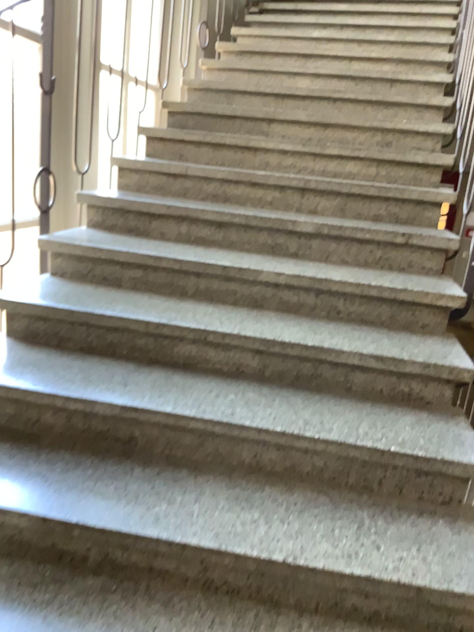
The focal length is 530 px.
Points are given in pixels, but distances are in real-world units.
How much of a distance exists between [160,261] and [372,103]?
1930mm

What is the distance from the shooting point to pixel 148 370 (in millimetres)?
1786

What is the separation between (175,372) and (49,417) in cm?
42

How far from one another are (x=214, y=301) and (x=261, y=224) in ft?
1.45

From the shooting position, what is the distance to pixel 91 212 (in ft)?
7.83

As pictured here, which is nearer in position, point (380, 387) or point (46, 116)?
point (380, 387)

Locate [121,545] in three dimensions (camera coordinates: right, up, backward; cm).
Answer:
(-27, -56, -126)

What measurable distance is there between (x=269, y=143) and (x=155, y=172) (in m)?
0.65

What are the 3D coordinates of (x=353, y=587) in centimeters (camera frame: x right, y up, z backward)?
(26, -63, -120)

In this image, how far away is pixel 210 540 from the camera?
125 centimetres

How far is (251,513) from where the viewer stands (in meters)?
1.35

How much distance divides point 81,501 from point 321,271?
115 cm

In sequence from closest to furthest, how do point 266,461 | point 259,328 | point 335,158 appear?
point 266,461, point 259,328, point 335,158

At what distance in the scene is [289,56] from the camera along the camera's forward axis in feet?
12.2

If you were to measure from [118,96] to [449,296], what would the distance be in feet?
6.32

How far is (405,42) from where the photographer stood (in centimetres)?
373

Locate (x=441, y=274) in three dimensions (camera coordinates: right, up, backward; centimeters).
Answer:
(82, 14, -212)

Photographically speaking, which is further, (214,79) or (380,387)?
(214,79)

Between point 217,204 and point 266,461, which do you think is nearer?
point 266,461

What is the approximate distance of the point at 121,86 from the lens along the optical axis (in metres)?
2.74

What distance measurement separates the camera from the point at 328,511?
1388 mm

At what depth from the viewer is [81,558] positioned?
4.28 ft

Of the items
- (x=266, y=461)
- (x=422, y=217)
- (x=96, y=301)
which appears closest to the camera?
(x=266, y=461)
